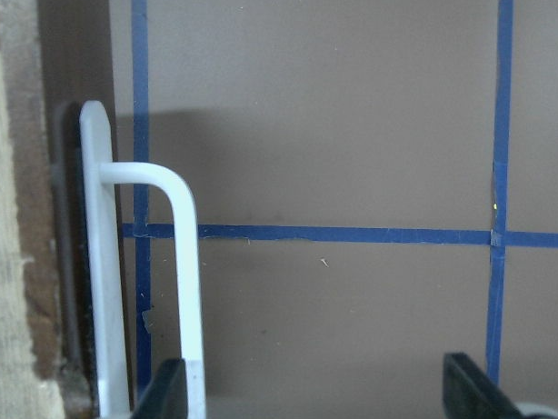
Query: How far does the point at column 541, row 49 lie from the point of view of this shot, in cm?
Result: 27.4
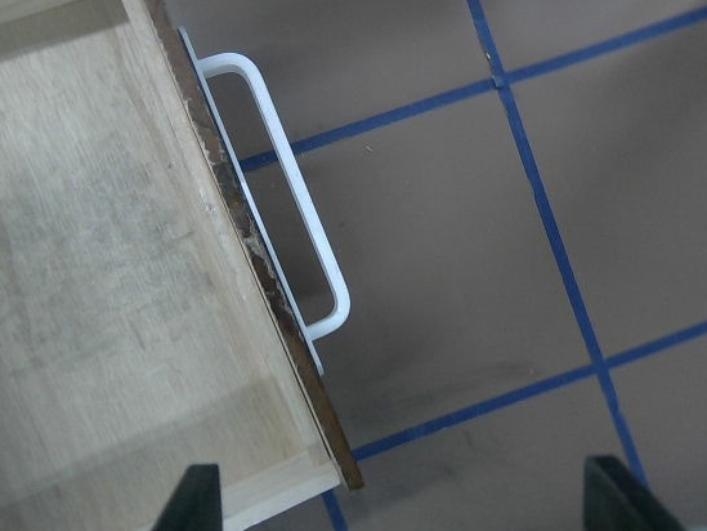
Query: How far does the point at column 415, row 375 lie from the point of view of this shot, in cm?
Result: 47.1
